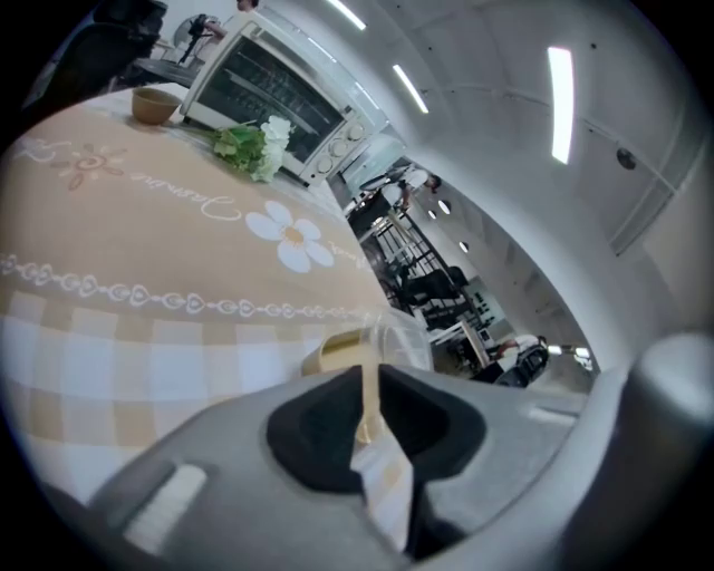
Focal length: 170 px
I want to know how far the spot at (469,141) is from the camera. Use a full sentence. The spot at (469,141) appears at a camera distance of 2868 mm.
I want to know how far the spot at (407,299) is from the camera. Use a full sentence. The spot at (407,299) appears at a camera distance of 2174 mm.
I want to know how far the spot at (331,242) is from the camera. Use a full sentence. The spot at (331,242) appears at a camera distance of 392 mm.
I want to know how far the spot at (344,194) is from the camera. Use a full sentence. The spot at (344,194) appears at a camera distance of 4218 mm.
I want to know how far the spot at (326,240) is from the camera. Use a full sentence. The spot at (326,240) appears at a camera distance of 376 mm.
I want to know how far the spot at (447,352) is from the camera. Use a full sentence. The spot at (447,352) appears at a camera distance of 3312 mm.
